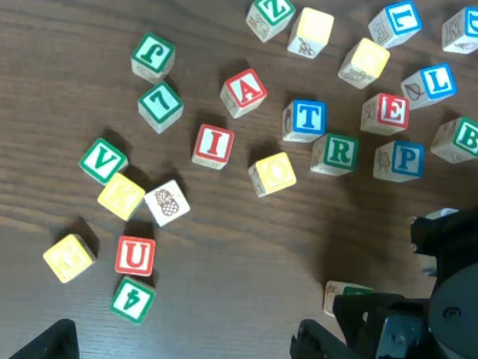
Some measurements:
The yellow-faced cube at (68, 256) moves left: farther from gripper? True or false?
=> true
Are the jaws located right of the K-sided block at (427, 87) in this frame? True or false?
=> false
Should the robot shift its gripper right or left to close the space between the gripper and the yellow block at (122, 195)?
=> left
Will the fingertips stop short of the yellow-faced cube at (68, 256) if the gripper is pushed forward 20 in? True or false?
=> false
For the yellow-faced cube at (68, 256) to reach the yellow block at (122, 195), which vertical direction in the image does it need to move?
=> up
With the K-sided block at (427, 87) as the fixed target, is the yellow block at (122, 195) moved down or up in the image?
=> up
